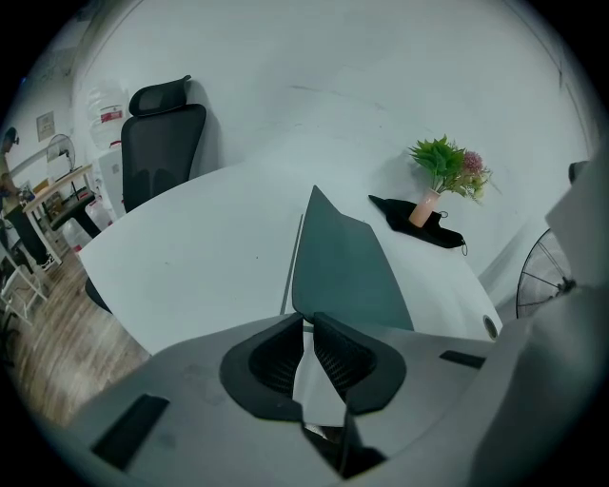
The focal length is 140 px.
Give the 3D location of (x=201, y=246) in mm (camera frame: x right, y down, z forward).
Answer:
(-138, 6, 163)

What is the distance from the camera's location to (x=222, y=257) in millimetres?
159

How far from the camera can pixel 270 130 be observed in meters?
0.433

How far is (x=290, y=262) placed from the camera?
17.9 cm

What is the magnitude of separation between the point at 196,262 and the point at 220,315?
73 mm

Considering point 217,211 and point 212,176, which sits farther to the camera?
point 212,176

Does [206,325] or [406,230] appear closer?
[206,325]

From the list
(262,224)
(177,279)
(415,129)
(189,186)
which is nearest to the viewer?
(177,279)

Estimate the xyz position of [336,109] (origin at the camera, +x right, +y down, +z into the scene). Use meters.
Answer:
(0.095, -0.427, 0.360)

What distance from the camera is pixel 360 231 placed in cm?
24.0

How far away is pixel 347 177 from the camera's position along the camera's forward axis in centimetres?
48.7

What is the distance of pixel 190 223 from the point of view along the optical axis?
19.0 centimetres

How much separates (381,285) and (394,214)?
0.279 metres

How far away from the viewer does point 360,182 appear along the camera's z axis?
48.7 cm

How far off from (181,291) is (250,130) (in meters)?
0.576

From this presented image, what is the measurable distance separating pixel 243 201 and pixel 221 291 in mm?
200

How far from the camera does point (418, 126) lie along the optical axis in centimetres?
32.5

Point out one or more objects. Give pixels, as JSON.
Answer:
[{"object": "notebook", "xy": [343, 272]}]
